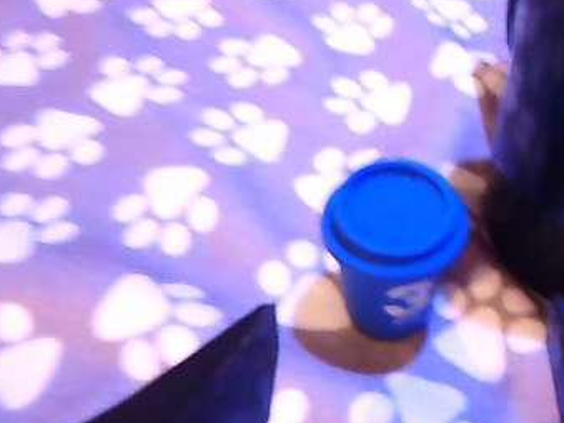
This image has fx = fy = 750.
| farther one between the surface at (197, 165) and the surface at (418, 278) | the surface at (197, 165) |
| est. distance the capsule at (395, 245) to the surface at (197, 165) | 9.9 centimeters |
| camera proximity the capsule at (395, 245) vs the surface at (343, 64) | the capsule at (395, 245) |
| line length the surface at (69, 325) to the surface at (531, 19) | 14.5 centimeters |
